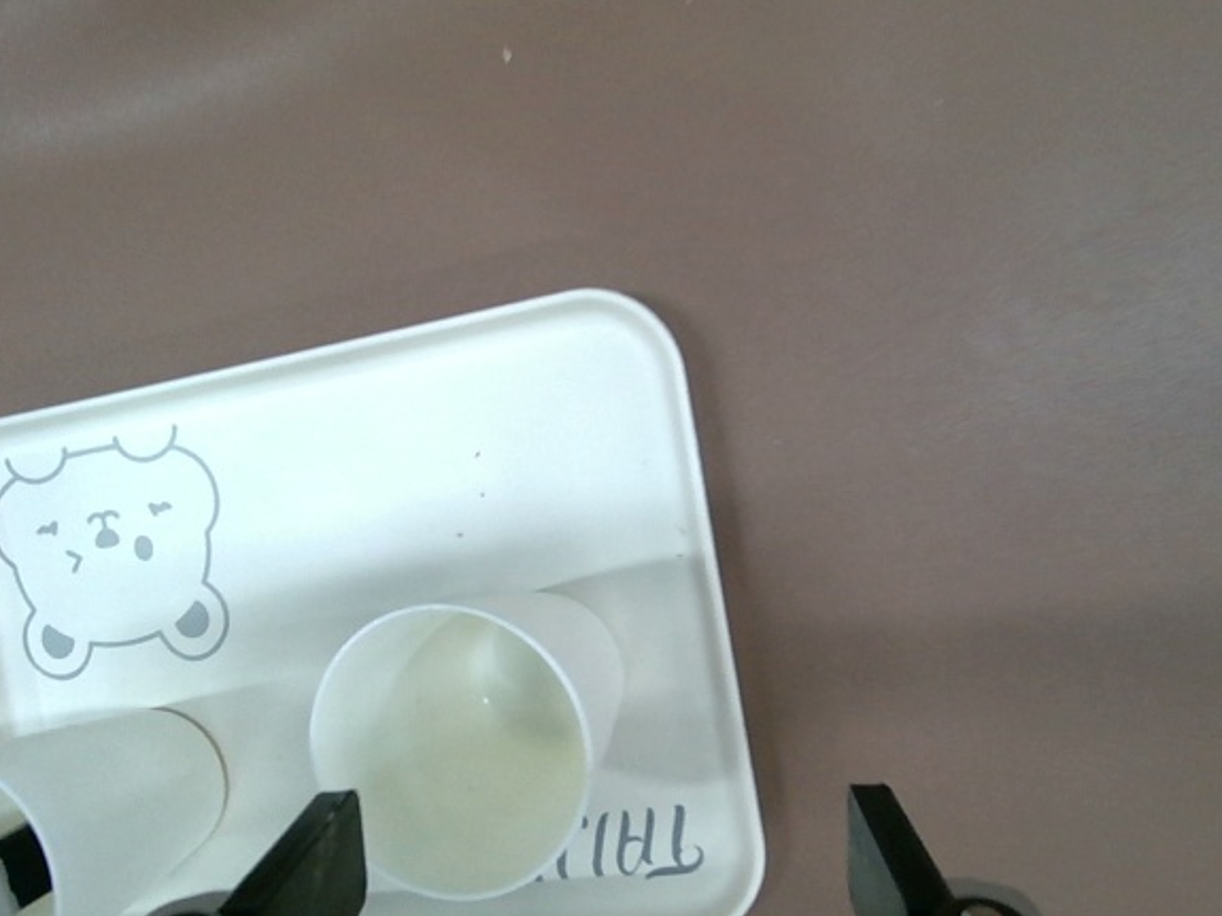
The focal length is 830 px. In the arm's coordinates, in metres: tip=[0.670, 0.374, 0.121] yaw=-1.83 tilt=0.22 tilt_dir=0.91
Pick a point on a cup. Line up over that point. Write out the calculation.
Cup: pixel (117, 795)
Going straight down, the gripper lands at: (694, 668)
Offset right in the picture ≈ -0.183 m
Offset up in the picture ≈ -0.037 m
Picture right, in the arm's axes = (cos(yaw), sin(yaw)) = (cos(-1.83), sin(-1.83)) = (-0.256, -0.967)
Picture up, in the arm's axes = (-sin(yaw), cos(yaw)) = (0.967, -0.256)
Move = offset right · picture right + offset up · picture up = -0.183 · (-0.256, -0.967) + (-0.037) · (0.967, -0.256) = (0.011, 0.186) m
New position = tip + move = (0.670, 0.374) + (0.011, 0.186) = (0.681, 0.560) m
Distance to move = √(0.011² + 0.186²) = 0.186 m
Lined up before the move (within 0.02 m)? 0.186 ≥ 0.02, so no
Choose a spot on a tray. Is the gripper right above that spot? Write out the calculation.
Tray: pixel (302, 494)
Going straight down, the gripper lands at: (694, 668)
Offset right in the picture ≈ -0.144 m
Offset up in the picture ≈ 0.060 m
Picture right, in the arm's axes = (cos(yaw), sin(yaw)) = (cos(-1.83), sin(-1.83)) = (-0.256, -0.967)
Picture up, in the arm's axes = (-sin(yaw), cos(yaw)) = (0.967, -0.256)
Move = offset right · picture right + offset up · picture up = -0.144 · (-0.256, -0.967) + 0.060 · (0.967, -0.256) = (0.095, 0.124) m
New position = tip + move = (0.670, 0.374) + (0.095, 0.124) = (0.765, 0.498) m
Distance to move = √(0.095² + 0.124²) = 0.156 m
Lined up (within 0.02 m)? 0.156 ≥ 0.02, so no
